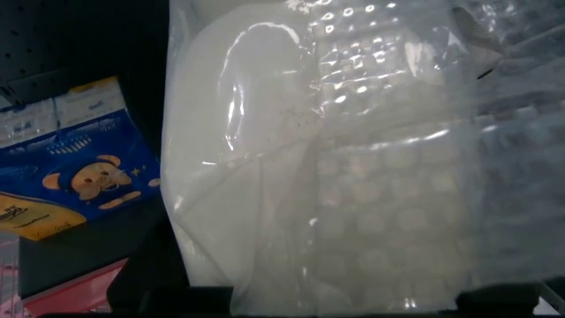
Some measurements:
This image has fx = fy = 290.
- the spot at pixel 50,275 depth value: 31.5 centimetres
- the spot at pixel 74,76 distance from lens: 45.4 centimetres
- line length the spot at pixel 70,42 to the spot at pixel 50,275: 31.8 centimetres
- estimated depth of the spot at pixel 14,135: 22.9 centimetres
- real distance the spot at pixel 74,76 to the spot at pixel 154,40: 13.6 centimetres
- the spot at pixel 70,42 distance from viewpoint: 41.7 centimetres
